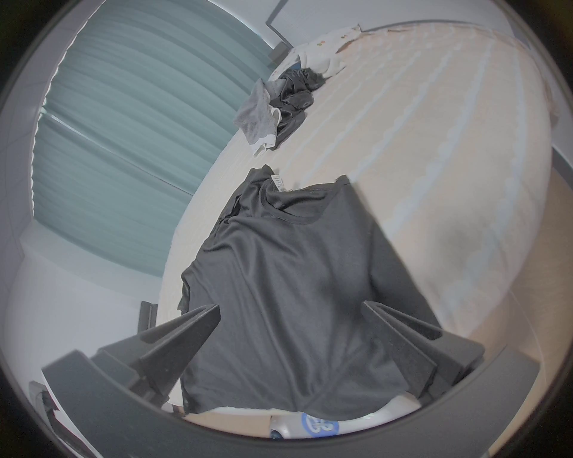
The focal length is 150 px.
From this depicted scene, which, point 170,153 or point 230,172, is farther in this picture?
point 170,153

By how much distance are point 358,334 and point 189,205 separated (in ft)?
4.789

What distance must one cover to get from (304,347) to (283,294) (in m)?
0.065

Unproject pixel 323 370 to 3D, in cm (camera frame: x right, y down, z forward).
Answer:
(3.4, 12.5, 10.6)

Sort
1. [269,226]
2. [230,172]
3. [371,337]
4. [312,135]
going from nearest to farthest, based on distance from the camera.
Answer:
1. [371,337]
2. [269,226]
3. [312,135]
4. [230,172]

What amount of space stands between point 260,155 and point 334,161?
0.931ft

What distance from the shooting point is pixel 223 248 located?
13.38 inches

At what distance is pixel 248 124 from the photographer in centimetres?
40.9

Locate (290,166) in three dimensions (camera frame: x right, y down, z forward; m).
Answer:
(0.009, -0.121, 0.286)

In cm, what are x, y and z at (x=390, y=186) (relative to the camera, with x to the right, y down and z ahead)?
(10.8, -4.4, 13.8)

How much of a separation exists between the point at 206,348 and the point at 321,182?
375 millimetres

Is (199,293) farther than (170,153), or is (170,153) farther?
(170,153)

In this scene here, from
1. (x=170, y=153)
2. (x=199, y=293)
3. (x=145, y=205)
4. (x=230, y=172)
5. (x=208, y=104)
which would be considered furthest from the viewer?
(x=145, y=205)

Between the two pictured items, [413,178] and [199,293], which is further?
[199,293]

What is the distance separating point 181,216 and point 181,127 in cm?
101.6

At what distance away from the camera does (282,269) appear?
192 millimetres

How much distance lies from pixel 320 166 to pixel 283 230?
0.376ft

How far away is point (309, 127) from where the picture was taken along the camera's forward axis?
303mm

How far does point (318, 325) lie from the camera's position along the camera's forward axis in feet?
0.427

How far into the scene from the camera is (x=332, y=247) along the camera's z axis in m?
0.155

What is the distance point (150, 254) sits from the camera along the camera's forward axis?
1792 mm

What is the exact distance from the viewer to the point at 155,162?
119.9 centimetres

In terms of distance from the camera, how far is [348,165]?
18.8 cm
